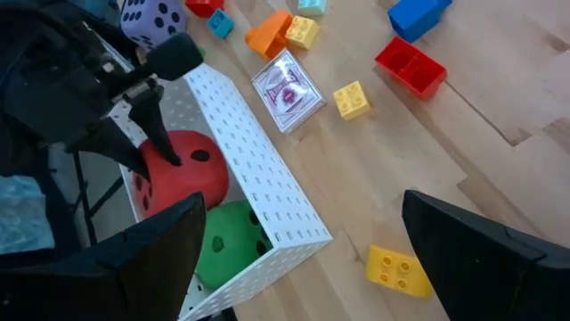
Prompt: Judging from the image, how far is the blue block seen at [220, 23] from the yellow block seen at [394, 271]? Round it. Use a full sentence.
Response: Taking depth into account, the blue block seen at [220, 23] and the yellow block seen at [394, 271] are 42 cm apart.

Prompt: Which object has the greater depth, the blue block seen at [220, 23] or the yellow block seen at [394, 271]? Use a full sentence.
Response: Measured from the camera, the farther of the blue block seen at [220, 23] and the yellow block seen at [394, 271] is the blue block.

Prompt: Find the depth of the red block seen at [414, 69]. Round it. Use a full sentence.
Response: The z-distance from the camera to the red block seen at [414, 69] is 28 cm.

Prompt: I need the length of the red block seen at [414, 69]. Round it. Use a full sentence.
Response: End to end, the red block seen at [414, 69] spans about 7 cm.

